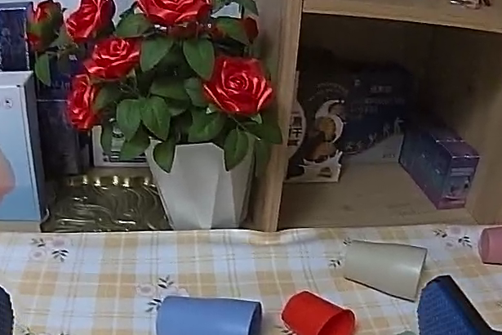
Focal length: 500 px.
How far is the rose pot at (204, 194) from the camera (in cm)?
72.8
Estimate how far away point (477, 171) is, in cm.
85.1
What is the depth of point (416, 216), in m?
0.86
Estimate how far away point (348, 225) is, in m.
0.83
